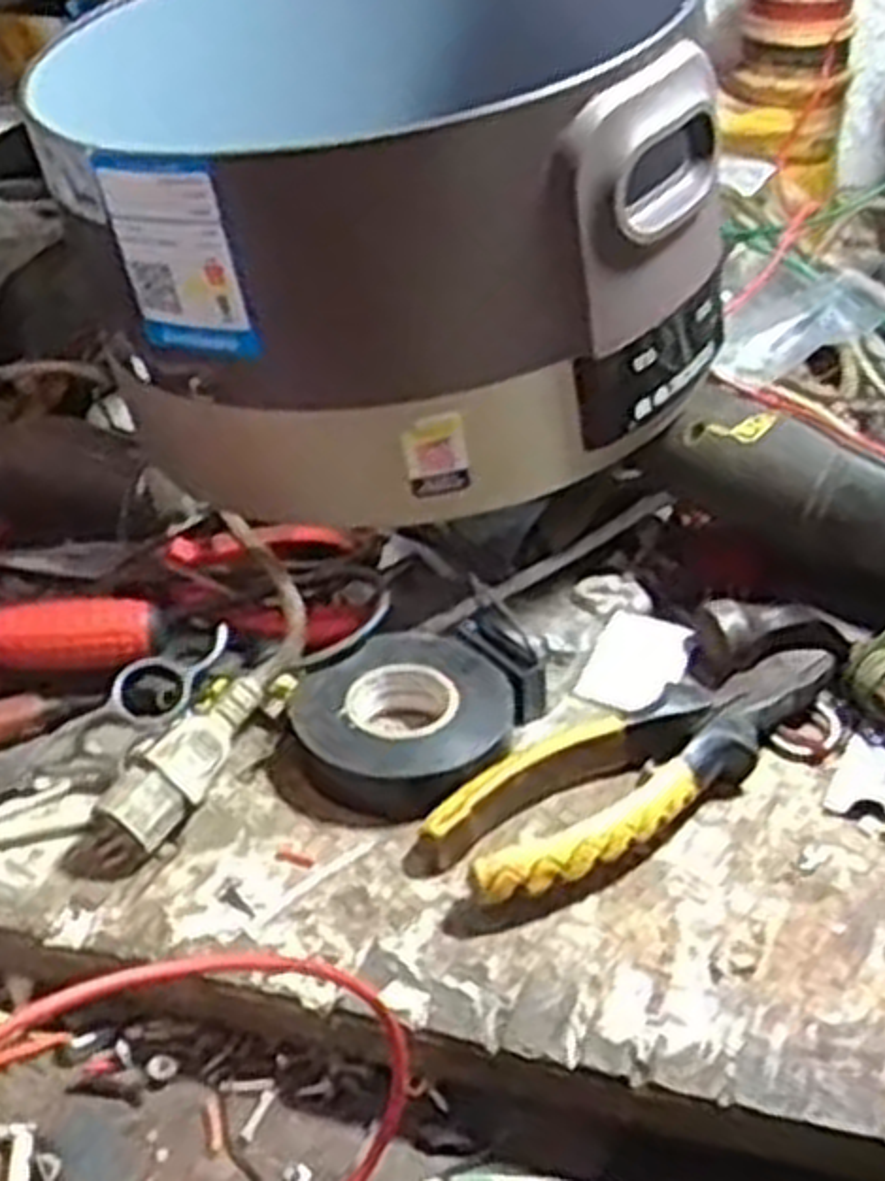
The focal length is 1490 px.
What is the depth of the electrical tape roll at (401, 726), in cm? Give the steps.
Opposite edges: (287, 720), (516, 720)
True size across the line of sight ≈ 7.7 cm
Size in pixels = 516 − 287 = 229 px
Distance = focal length × true size ÷ size in pixels = 1490 × 7.7 ÷ 229 = 50.1 cm
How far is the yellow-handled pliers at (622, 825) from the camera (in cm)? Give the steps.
Opposite edges: (436, 849), (831, 653)
True size across the line of sight ≈ 14.4 cm
Size in pixels = √((831 − 436)² + (849 − 653)²) = 441 px
Distance = focal length × true size ÷ size in pixels = 1490 × 14.4 ÷ 441 = 48.7 cm
